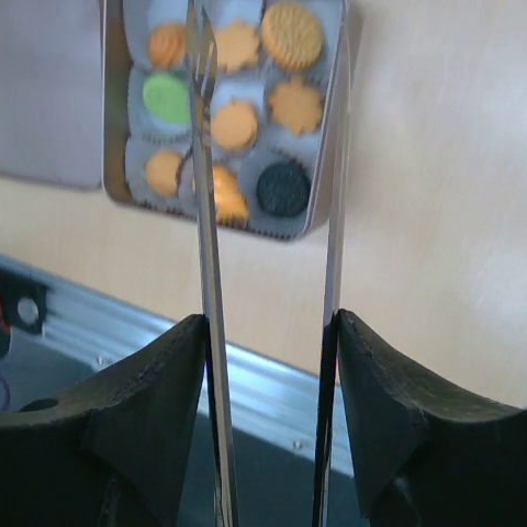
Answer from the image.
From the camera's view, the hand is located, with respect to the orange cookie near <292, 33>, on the left.
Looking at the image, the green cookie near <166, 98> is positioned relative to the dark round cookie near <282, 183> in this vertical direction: up.
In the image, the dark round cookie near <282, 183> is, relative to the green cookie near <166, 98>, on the right.
